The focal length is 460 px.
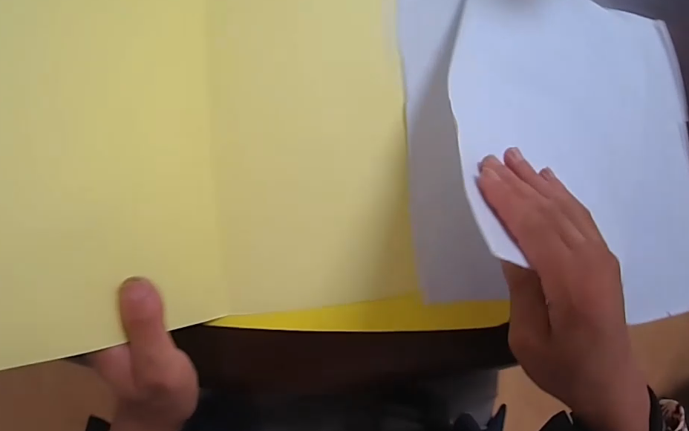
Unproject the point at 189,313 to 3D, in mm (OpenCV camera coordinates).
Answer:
(-103, 67, 289)

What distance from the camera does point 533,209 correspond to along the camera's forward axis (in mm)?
236

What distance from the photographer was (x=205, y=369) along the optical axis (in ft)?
1.419

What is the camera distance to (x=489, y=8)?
0.324 metres

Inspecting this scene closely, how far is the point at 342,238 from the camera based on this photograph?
0.326 m

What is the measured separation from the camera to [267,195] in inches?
12.51

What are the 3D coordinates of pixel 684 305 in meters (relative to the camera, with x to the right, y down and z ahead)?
(0.337, 0.095, 0.354)

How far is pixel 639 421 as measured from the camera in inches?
9.17

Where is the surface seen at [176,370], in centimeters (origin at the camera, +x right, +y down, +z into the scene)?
(-8.9, 8.5, 22.6)

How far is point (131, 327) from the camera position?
0.722ft

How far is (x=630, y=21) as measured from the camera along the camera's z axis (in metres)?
0.357

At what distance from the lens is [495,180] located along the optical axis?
0.252 m
